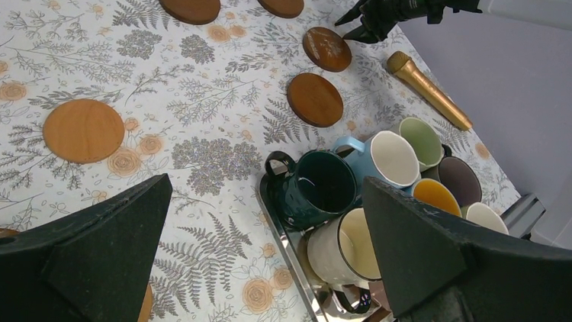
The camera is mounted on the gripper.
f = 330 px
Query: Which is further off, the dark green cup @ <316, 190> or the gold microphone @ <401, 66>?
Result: the gold microphone
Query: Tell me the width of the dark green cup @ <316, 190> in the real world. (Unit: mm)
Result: 115 mm
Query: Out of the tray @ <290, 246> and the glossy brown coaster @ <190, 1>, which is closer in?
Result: the tray
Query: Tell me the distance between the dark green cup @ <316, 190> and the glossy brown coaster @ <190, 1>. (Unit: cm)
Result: 39.1 cm
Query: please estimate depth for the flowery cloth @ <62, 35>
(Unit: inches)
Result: 18.2 in
